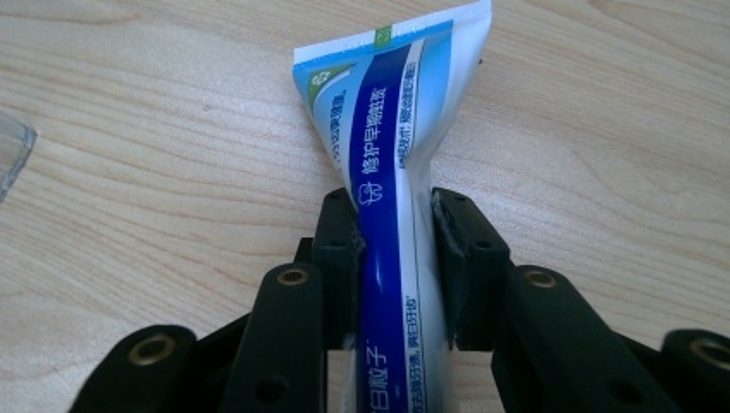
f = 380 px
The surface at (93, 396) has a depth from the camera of 5 cm.
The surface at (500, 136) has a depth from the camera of 13 cm.
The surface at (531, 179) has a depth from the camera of 13 cm.
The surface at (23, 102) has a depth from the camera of 12 cm.
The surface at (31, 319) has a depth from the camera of 11 cm.
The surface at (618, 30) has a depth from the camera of 14 cm.
